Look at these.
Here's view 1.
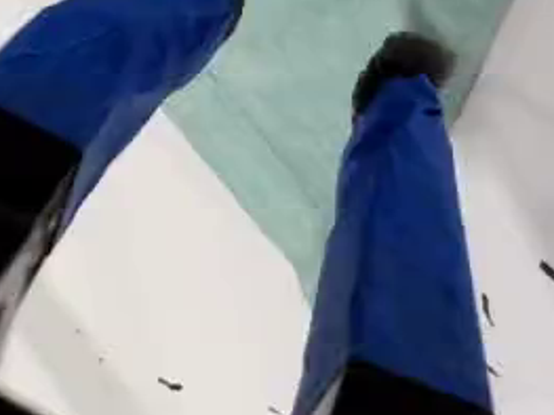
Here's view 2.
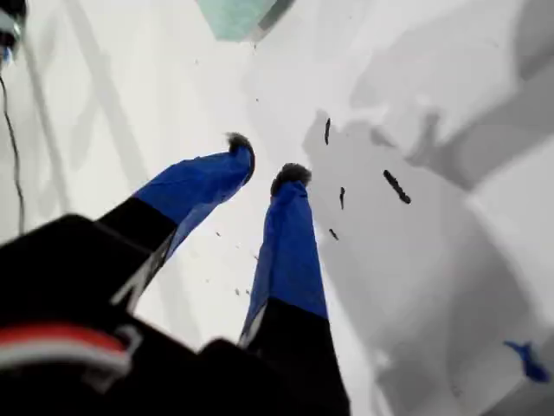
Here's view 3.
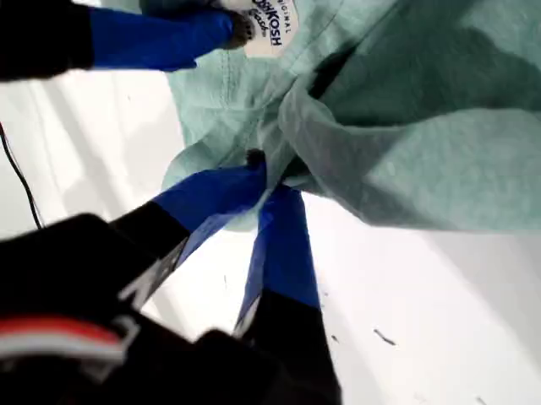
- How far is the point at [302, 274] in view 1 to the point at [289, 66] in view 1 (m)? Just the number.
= 0.067
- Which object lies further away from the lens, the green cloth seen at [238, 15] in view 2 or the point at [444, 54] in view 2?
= green cloth seen at [238, 15] in view 2
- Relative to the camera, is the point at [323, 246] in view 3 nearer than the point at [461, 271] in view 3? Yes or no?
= No
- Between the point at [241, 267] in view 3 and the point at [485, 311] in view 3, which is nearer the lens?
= point at [485, 311] in view 3
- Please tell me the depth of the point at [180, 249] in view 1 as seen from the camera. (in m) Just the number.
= 0.363
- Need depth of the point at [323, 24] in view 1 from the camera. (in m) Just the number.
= 0.303
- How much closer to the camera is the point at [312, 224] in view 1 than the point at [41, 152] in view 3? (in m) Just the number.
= 0.058
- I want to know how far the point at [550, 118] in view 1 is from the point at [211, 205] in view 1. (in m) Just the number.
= 0.126
